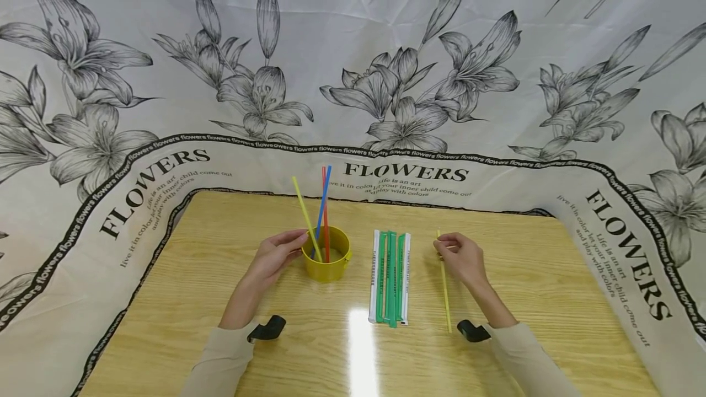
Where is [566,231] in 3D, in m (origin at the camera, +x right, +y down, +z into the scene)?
(0.592, 0.098, 0.704)

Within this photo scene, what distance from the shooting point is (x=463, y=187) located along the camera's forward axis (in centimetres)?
65.9

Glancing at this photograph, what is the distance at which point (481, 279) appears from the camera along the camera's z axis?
46.5 centimetres

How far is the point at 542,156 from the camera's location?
1.842 feet

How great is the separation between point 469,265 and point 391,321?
19.6 cm

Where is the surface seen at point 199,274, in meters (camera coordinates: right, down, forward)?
(-0.310, 0.183, 0.576)

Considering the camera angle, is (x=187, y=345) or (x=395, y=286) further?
(x=395, y=286)

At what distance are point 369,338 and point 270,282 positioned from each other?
22.7 centimetres

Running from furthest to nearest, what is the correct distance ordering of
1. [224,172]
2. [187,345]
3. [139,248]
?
[224,172] → [139,248] → [187,345]

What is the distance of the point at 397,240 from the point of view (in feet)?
2.143

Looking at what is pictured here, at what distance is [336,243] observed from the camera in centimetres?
61.5

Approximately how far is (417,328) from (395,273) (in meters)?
0.126

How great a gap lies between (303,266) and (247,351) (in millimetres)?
223

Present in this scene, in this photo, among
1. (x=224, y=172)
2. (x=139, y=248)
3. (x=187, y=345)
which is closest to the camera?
(x=187, y=345)

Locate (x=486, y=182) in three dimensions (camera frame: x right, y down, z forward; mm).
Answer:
(351, -42, 647)

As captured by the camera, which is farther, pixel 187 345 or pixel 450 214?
pixel 450 214

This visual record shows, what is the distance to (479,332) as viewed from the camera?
438mm

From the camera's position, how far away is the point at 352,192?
69.9 cm

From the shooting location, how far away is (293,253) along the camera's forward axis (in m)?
0.541

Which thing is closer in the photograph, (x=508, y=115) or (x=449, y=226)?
(x=508, y=115)

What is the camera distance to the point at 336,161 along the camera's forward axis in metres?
0.615

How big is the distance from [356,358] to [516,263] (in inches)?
17.67

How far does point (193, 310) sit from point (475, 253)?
1.811 ft
